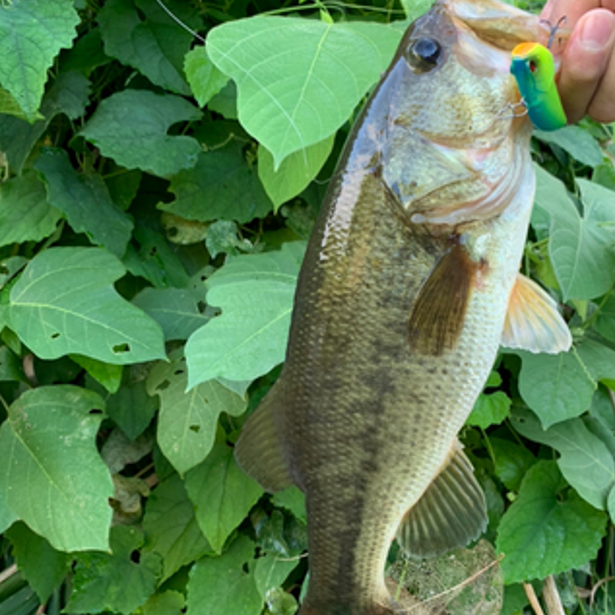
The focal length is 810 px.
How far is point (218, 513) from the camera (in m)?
0.58
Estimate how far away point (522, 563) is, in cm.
57.6
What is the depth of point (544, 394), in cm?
56.2
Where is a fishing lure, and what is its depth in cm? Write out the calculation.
Position in the image: (538, 86)
Endpoints: (524, 43), (551, 130)
Span in the image = √((551 − 524)² + (130 − 43)²) = 91 px
Actual span ≈ 4.2 cm
Depth = focal length × actual span ÷ span in the image = 810 × 4.2 ÷ 91 = 37.4 cm
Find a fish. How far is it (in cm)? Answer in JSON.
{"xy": [404, 330], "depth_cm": 40.5}
